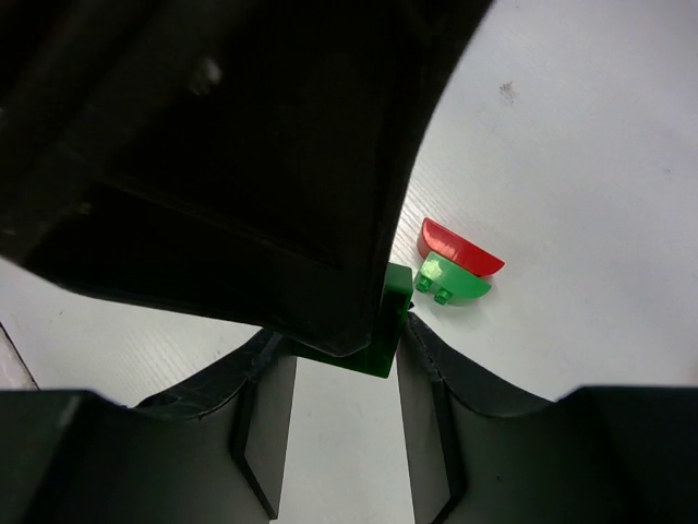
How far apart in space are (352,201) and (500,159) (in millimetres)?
306

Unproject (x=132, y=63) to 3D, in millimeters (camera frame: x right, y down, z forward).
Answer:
(-22, -20, 43)

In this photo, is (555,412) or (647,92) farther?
(647,92)

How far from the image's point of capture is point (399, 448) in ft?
0.961

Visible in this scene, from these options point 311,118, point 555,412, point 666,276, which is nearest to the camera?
point 555,412

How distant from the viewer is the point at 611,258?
1.047 ft

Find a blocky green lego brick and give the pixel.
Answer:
(384, 319)

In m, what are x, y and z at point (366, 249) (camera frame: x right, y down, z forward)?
(0.004, -0.002, 0.082)

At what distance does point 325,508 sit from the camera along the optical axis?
0.938 feet

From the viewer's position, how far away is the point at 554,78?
1.186ft

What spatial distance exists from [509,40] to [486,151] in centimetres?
11.1

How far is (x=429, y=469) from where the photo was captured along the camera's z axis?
8.2cm

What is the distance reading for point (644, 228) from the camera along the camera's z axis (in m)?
0.324

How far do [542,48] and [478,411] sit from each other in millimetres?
399

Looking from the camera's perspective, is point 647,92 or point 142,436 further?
point 647,92

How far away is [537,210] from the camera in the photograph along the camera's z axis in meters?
0.332

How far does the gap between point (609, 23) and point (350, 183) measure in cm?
42.7

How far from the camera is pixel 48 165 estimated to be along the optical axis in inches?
1.94
